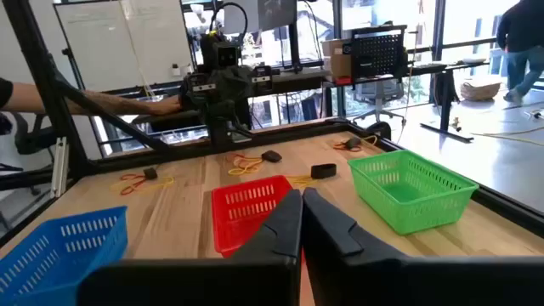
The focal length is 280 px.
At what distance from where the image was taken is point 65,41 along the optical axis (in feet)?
9.11

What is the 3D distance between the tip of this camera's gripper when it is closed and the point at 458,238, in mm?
326

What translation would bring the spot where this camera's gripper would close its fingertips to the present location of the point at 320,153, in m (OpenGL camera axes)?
(0.094, 0.018, -0.554)

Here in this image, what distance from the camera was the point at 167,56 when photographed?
2.92 m

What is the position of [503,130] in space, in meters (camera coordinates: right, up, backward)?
(2.436, 0.243, -2.947)

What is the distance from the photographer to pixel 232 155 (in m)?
0.72

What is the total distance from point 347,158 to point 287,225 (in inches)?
22.23

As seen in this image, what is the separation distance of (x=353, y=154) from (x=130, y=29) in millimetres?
3016

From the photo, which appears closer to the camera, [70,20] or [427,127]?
[70,20]

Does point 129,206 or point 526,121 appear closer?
point 129,206

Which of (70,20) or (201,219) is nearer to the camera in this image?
(201,219)

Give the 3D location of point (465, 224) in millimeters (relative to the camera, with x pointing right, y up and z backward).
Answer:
(248, -94, -361)

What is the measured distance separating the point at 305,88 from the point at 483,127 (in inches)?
117.97

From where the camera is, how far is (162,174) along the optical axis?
65.6cm

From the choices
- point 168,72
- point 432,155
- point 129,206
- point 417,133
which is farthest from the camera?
point 417,133

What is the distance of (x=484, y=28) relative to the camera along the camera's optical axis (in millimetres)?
3668

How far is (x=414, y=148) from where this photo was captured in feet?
9.15

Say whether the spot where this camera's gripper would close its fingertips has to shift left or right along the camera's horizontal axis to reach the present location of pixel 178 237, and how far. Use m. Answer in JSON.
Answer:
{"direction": "left", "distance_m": 0.156}

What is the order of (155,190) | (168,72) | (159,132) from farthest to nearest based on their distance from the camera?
(168,72) → (159,132) → (155,190)

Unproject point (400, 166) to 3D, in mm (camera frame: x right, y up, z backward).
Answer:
(212, -22, -474)

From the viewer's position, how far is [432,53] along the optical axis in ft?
12.12

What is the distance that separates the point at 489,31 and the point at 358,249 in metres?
4.89

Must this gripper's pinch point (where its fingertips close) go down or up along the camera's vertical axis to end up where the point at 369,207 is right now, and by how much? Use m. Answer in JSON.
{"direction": "down", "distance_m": 0.066}

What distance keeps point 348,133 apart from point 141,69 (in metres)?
2.80

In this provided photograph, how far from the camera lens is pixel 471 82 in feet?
12.29

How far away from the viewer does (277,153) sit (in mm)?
654

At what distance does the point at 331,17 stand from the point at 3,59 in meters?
3.34
